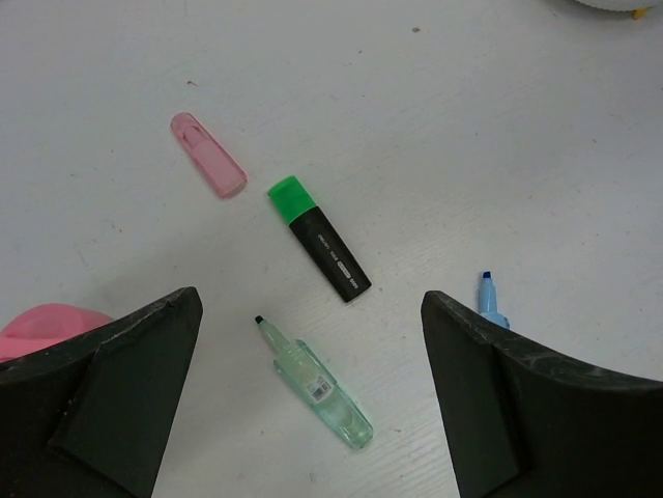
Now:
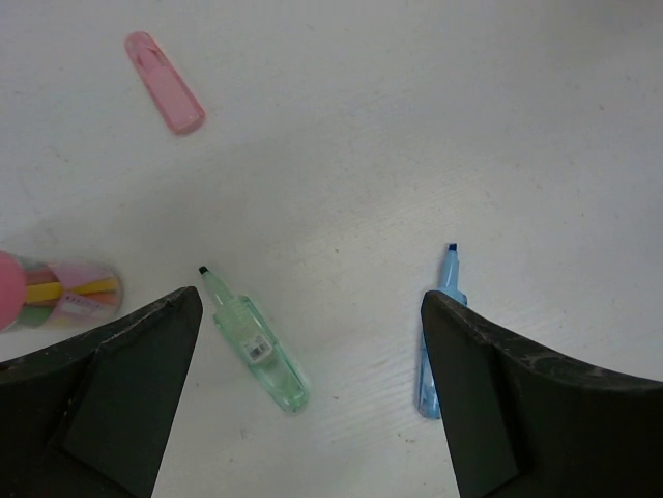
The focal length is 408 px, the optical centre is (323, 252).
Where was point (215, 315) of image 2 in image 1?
[275, 361]
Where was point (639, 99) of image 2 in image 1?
[625, 131]
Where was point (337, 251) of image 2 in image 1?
[381, 290]
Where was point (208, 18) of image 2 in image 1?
[242, 96]
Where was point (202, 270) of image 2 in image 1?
[258, 319]
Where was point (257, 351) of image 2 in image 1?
[320, 391]
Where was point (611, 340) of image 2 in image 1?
[647, 347]
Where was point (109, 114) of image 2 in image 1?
[158, 186]
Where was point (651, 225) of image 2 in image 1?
[659, 238]
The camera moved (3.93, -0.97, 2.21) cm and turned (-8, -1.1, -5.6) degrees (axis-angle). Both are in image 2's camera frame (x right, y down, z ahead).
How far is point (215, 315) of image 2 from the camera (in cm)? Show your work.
Same point in image 1: (275, 361)
Lens distortion: small
With the camera's turn undone = (275, 361) rotated by (8, 1.1, 5.6) degrees = (277, 297)
Shift in x = 277 - 215 = 62 px
Pixels from centre = 277 - 323 = -46 px
Depth = (focal length · move right - pixels from centre · move ahead) / shift = (408 · 3.93 - (-46) · 2.21) / 62 = (1603.44 - (-101.66)) / 62 = 1705.1 / 62 = 27.5 cm
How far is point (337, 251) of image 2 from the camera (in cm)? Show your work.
Same point in image 1: (381, 290)
Lens distortion: small
With the camera's turn undone = (381, 290) rotated by (8, 1.1, 5.6) degrees = (388, 239)
Shift in x = 388 - 337 = 51 px
Pixels from centre = 388 - 323 = 65 px
Depth = (focal length · move right - pixels from centre · move ahead) / shift = (408 · 3.93 - 65 · 2.21) / 51 = (1603.44 - 143.65) / 51 = 1459.79 / 51 = 28.6 cm
